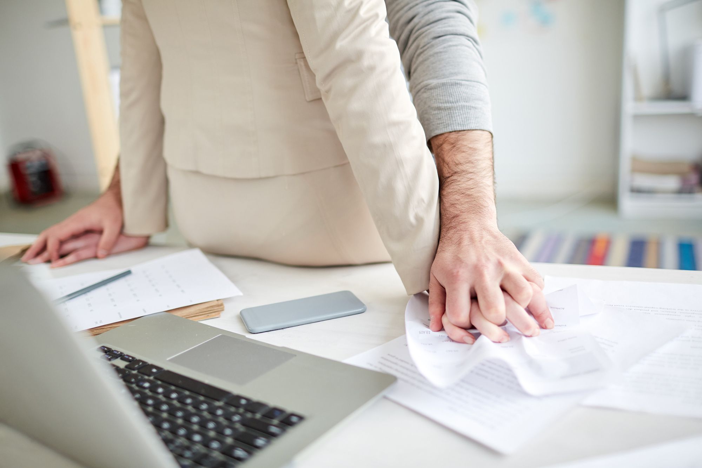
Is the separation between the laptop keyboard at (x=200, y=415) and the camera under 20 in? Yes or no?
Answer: no
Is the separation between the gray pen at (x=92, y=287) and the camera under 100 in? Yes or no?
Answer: yes
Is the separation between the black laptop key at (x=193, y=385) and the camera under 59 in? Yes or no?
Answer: yes
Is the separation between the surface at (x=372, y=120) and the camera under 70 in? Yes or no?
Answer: yes
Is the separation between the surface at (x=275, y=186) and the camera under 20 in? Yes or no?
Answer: no
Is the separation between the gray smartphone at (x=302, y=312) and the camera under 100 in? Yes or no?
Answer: yes
